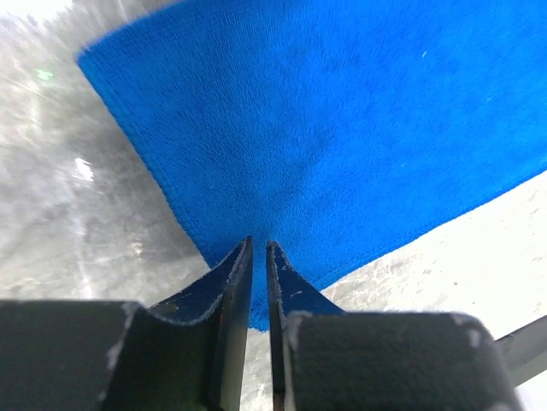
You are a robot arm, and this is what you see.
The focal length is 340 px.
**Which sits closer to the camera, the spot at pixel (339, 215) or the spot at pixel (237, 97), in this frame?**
the spot at pixel (237, 97)

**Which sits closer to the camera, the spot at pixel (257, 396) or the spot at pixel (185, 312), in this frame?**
the spot at pixel (185, 312)

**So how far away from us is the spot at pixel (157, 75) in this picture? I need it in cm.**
11.5 cm

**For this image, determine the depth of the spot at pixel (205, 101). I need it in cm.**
12.5 cm

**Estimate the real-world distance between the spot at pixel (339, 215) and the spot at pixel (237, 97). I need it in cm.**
8.1 cm

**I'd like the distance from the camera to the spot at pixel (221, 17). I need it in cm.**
11.3 cm

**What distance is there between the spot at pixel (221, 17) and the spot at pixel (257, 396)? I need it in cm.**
22.8 cm

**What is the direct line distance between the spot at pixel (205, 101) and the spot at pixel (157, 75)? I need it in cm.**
1.9 cm

